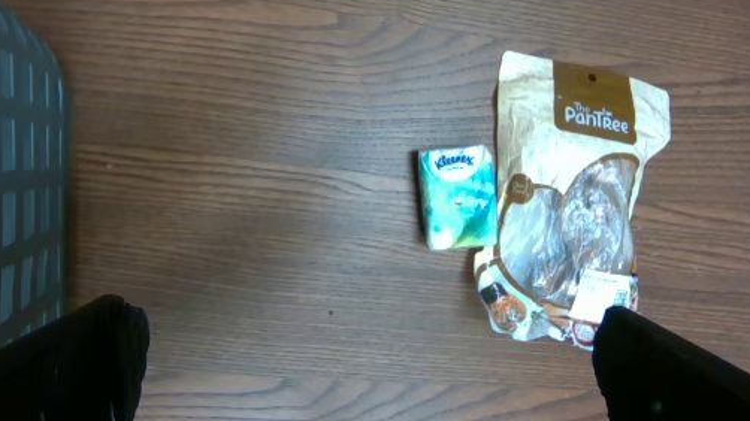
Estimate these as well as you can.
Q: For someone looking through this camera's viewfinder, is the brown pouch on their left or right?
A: right
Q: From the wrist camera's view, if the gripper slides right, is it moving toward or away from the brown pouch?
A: toward
